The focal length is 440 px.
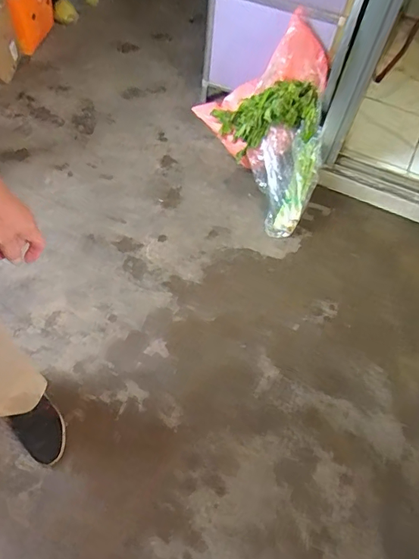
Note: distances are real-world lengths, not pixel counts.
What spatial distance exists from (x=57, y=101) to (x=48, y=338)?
927mm

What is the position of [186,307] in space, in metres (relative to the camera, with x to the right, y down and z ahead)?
(-0.065, 0.079, 1.203)

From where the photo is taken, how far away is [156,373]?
3.573 feet

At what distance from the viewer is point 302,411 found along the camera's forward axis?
107.4 centimetres

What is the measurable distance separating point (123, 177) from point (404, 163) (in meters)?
0.894

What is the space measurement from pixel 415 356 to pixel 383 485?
376 mm

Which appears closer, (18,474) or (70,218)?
(18,474)

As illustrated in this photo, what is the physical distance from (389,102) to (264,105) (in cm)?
63.5

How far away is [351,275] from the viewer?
4.326 ft

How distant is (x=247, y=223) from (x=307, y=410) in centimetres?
60.0

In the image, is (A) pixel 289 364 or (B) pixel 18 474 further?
(A) pixel 289 364

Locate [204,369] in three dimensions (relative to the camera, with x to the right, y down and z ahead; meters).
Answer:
(-0.012, 0.231, 1.108)

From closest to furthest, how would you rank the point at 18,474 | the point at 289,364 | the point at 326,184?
the point at 18,474 → the point at 289,364 → the point at 326,184

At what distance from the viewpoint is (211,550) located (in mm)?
887

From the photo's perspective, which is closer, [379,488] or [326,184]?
[379,488]

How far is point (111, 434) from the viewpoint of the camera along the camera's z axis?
0.986m

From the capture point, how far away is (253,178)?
4.814ft

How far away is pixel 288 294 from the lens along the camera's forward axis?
1.236 m

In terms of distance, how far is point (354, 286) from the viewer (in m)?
1.302

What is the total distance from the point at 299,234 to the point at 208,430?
65.8cm

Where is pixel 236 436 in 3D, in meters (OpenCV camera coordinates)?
(0.062, 0.372, 1.020)

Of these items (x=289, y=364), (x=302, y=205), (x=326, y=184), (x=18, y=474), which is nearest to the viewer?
(x=18, y=474)

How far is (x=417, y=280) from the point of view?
1367 millimetres
